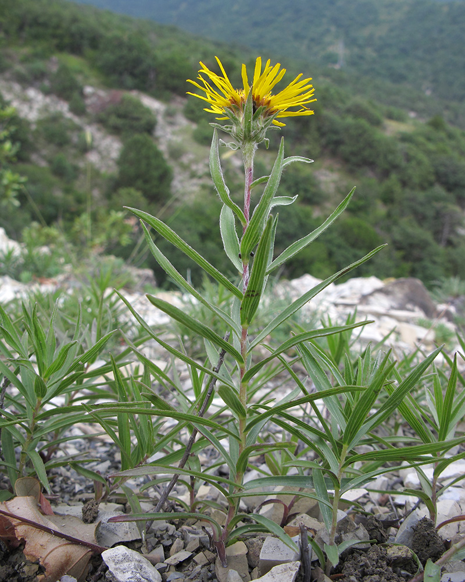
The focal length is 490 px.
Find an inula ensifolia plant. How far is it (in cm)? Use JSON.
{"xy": [251, 344], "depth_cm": 15.5}
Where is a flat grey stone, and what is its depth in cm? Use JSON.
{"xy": [276, 554], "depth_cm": 15.6}
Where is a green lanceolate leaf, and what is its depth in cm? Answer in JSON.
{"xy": [307, 298], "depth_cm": 14.8}
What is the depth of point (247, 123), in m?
0.153
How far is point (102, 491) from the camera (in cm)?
18.7
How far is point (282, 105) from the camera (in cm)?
15.8
